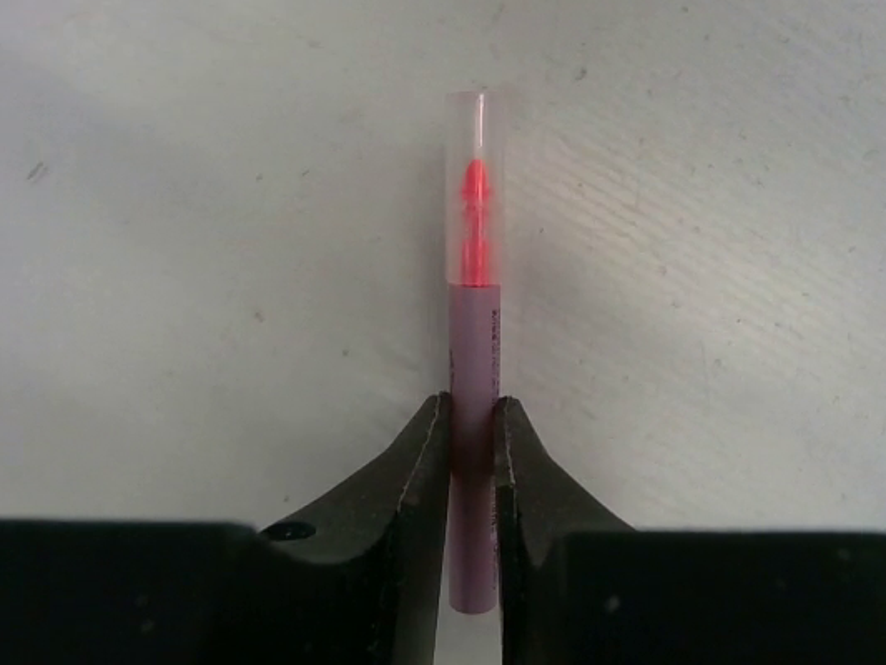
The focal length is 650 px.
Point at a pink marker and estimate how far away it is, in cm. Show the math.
Position in the image: (474, 115)
Endpoints: (474, 92), (474, 612)
Apparent span = 612 − 92 = 520 px
Physical span ≈ 12.3 cm
Depth = focal length × physical span / apparent span = 650 × 12.3 / 520 = 15.4 cm
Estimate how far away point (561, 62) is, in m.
0.155
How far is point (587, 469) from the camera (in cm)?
16.7
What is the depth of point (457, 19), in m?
0.155
